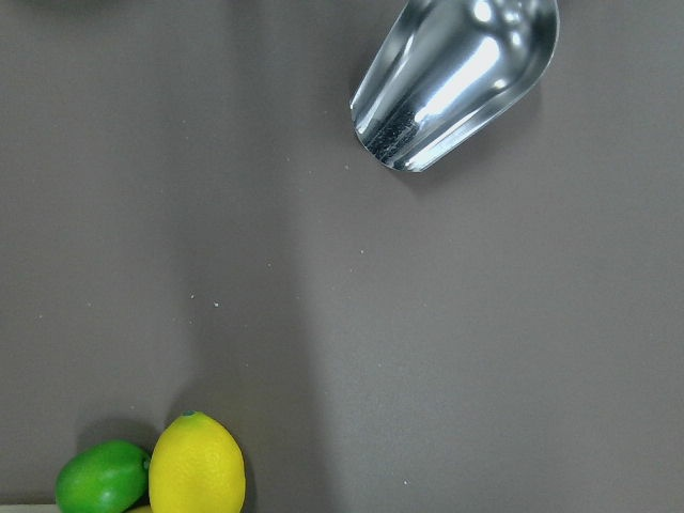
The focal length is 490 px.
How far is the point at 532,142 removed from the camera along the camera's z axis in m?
0.352

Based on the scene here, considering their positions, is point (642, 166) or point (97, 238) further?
point (97, 238)

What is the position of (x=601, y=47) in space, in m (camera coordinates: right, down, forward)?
(0.180, -0.145, 0.344)

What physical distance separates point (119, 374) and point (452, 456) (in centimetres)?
26.5

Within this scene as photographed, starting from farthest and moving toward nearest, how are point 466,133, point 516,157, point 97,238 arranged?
1. point 97,238
2. point 516,157
3. point 466,133

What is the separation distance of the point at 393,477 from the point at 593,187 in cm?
26.1

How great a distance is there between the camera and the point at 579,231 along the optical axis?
35.6 cm

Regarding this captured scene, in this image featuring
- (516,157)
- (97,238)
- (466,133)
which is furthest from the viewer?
(97,238)

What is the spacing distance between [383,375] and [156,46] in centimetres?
29.6

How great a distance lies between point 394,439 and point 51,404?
0.272 metres

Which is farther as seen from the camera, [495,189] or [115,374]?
[115,374]

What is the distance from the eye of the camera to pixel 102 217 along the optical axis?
0.376 m

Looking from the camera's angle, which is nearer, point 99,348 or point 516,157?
point 516,157

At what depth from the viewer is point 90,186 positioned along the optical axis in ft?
1.229

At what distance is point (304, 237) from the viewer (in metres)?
0.368

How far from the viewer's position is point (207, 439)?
0.342m

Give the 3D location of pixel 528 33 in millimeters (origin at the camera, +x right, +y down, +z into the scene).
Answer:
(119, -142, 317)

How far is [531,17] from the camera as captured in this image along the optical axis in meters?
0.314

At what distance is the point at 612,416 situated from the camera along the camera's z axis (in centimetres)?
36.6

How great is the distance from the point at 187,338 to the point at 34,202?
0.514 feet

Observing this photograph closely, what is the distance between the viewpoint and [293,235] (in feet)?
1.208

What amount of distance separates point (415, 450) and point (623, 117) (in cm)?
28.6

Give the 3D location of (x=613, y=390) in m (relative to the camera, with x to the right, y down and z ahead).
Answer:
(0.200, 0.100, 0.364)
